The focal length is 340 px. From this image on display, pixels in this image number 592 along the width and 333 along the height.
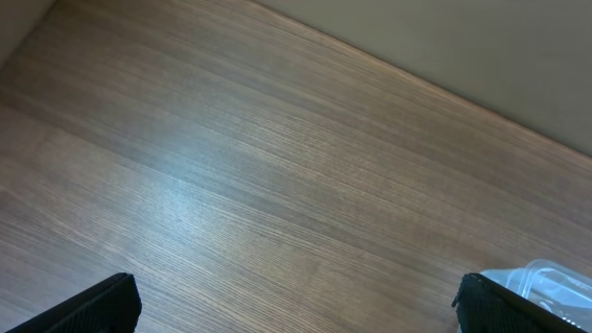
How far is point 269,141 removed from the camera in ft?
1.42

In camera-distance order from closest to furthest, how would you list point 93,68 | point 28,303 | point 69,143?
point 28,303, point 69,143, point 93,68

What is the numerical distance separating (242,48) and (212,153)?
0.15 metres

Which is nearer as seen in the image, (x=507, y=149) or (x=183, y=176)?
(x=183, y=176)

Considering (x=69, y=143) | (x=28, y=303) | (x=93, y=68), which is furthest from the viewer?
(x=93, y=68)

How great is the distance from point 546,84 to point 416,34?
0.510ft

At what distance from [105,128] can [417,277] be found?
0.42 meters

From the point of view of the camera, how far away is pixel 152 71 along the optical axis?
0.45 meters

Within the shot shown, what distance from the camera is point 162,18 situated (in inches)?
18.60

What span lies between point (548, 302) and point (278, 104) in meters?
0.38

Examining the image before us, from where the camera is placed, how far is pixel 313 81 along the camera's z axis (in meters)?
0.46

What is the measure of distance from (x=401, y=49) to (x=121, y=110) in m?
0.37

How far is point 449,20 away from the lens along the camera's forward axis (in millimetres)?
361

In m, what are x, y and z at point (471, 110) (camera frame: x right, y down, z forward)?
(0.239, -0.077, 0.456)

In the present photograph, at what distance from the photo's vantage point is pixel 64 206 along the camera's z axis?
400 millimetres

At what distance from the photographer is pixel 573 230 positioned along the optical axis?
0.42 m

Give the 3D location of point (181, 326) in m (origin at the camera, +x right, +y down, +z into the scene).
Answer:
(-0.126, 0.176, 0.371)

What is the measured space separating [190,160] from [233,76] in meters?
0.12

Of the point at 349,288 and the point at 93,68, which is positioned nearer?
the point at 349,288

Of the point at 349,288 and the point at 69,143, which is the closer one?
the point at 349,288

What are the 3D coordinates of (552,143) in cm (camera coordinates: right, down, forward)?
(34.8, -3.1, 44.8)

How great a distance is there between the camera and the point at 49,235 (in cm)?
39.1

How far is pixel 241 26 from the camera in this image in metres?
0.47
